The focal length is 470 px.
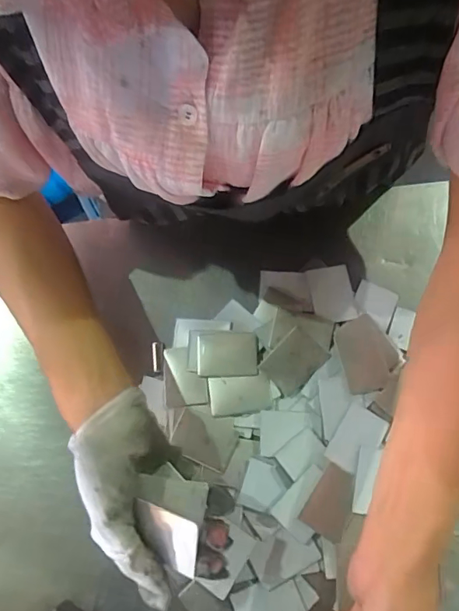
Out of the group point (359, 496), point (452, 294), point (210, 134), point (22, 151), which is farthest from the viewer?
point (359, 496)

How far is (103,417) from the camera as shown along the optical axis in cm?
29.2

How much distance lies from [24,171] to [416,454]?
1.005 feet

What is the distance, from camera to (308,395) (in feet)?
1.224

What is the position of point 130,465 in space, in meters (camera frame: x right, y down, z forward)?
(-0.061, 0.099, 0.292)

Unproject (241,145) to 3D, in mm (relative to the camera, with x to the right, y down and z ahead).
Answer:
(6, -82, 244)

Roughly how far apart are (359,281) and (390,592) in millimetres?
232

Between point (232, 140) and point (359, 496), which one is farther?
point (359, 496)

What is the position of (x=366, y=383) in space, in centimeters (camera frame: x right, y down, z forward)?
(10.9, 6.2, 37.5)

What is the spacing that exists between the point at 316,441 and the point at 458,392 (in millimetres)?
129

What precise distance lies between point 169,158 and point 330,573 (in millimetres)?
306

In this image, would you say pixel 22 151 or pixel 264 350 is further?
pixel 264 350

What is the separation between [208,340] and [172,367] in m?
0.037

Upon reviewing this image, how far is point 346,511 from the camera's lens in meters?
0.354

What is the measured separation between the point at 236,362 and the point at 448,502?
18.3 cm

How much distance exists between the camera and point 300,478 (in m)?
0.351

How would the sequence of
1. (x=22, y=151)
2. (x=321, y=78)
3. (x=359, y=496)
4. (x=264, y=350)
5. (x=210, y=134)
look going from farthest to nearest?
1. (x=264, y=350)
2. (x=359, y=496)
3. (x=22, y=151)
4. (x=210, y=134)
5. (x=321, y=78)

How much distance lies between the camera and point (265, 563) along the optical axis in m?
0.347

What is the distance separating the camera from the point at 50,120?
290mm

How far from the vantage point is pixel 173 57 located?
233 mm

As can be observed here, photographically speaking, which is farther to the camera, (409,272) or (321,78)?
(409,272)

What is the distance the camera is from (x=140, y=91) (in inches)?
9.31

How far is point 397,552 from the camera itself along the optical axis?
0.252m
